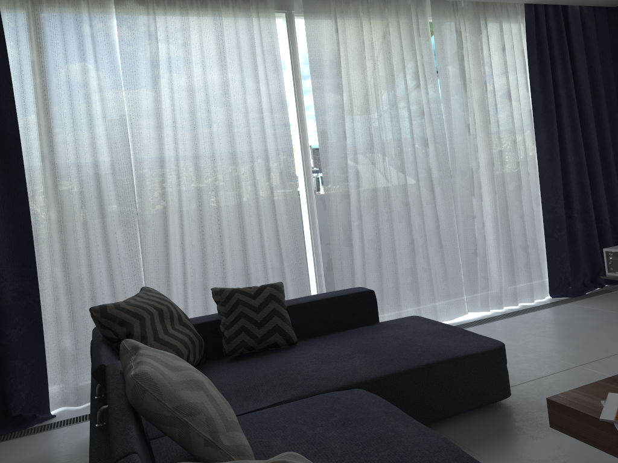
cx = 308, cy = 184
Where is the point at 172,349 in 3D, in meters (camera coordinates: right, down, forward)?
(-0.61, 0.75, 2.39)

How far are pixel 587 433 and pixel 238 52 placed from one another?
2981 mm

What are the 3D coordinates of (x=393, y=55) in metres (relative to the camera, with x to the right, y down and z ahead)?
(0.66, -1.01, 4.18)

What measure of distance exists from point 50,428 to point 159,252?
114 centimetres

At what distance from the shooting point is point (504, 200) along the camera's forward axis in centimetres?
444

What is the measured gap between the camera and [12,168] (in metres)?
3.10

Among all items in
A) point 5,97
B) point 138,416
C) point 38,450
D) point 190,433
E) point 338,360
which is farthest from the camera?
point 5,97

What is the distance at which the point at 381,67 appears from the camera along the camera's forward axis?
13.5ft

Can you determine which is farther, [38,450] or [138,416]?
[38,450]

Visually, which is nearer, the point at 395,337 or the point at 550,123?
the point at 395,337

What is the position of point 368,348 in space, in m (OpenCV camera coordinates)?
(0.29, 0.81, 2.64)

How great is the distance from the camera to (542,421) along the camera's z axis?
2375mm

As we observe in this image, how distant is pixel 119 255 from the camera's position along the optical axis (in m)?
3.37

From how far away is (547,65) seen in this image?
15.3 feet

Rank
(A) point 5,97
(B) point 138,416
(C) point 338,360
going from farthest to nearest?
1. (A) point 5,97
2. (C) point 338,360
3. (B) point 138,416

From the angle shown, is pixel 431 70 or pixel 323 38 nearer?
pixel 323 38

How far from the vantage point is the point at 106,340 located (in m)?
2.36

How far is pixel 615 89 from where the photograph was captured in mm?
4965

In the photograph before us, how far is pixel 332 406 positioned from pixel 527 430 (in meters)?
0.93

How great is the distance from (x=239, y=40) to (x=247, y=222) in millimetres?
1272

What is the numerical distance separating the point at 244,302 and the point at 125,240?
0.98 m

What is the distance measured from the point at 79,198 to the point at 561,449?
9.33ft

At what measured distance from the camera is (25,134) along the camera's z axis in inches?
125
